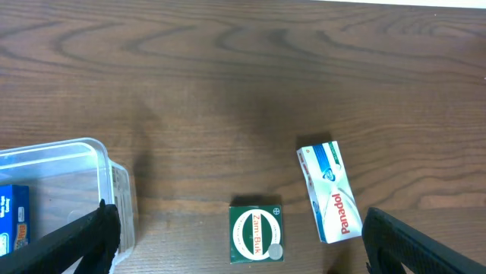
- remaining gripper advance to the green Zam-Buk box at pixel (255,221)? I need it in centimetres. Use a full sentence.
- Projected onto the approach axis, the distance from the fingertips to the green Zam-Buk box at pixel (255,221) comes to 15.0 cm.
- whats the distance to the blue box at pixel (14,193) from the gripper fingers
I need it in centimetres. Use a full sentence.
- Measured from the fingertips, the blue box at pixel (14,193) is 30.9 cm away.
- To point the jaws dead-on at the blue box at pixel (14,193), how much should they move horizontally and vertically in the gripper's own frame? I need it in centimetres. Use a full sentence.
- The sideways and vertical offset from the gripper's axis to the blue box at pixel (14,193) is 25.3 cm left and 10.0 cm down.
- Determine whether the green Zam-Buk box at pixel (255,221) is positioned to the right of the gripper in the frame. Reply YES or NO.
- YES
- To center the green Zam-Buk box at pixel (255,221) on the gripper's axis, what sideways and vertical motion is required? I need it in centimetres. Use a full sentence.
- In the gripper frame, pointing the fingers straight at the green Zam-Buk box at pixel (255,221) calls for a shift of 1.6 cm right and 14.0 cm down.
